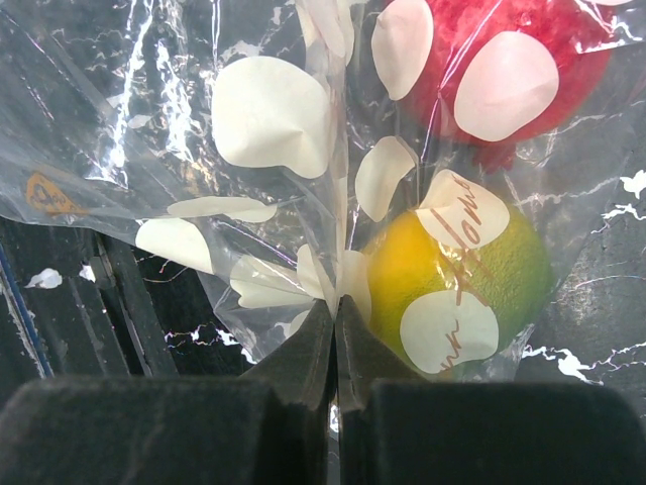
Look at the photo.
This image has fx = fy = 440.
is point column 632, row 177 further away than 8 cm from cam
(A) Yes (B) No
A
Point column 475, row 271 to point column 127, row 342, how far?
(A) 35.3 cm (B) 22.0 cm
B
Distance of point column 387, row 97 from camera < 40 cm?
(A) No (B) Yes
B
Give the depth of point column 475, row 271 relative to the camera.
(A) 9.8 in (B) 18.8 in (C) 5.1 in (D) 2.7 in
C
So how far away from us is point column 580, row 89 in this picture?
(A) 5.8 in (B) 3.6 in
A
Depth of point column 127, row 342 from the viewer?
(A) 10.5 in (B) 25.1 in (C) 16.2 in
A
